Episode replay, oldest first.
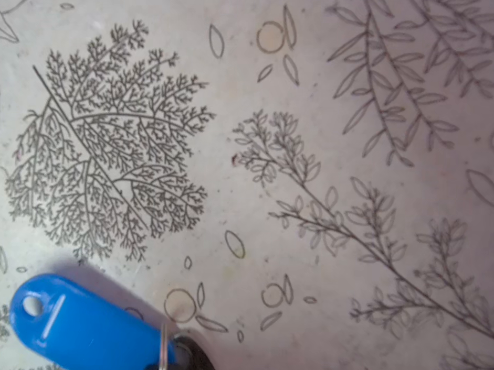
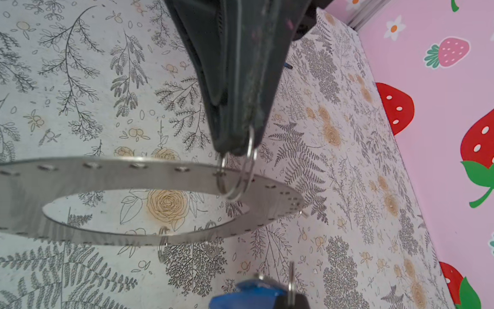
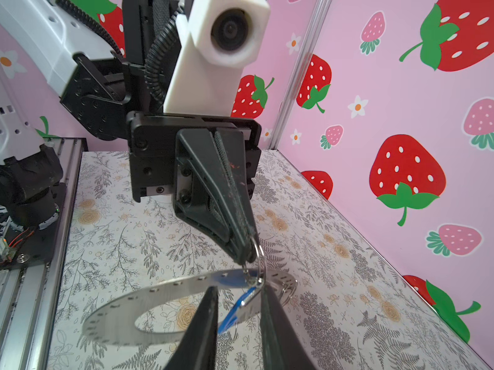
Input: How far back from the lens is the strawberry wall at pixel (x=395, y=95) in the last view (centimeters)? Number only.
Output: 56.2
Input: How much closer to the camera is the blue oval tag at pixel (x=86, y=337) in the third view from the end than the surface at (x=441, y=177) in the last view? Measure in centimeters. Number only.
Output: 40.6
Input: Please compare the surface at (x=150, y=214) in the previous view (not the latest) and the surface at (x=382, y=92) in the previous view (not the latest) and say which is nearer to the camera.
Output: surface at (x=150, y=214) in the previous view (not the latest)
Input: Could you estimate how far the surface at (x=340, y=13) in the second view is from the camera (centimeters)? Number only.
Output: 78.7
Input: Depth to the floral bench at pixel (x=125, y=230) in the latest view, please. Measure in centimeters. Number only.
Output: 43.3
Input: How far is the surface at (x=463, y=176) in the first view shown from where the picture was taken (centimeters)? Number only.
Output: 10.4
